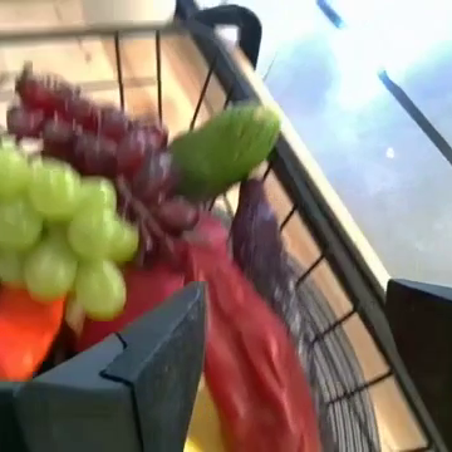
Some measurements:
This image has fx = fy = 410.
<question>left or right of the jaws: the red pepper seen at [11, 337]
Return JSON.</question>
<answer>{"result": "left"}</answer>
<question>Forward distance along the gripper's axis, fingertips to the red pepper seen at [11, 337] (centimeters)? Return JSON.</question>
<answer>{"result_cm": 3.3}</answer>
